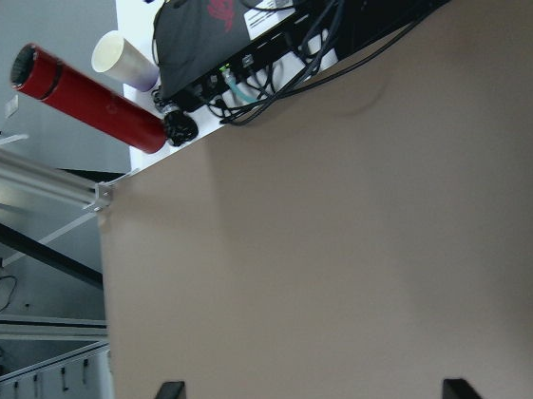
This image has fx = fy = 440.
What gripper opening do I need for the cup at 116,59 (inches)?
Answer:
roughly 2.4 in
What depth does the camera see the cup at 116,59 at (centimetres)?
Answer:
Somewhere near 69.3 cm.
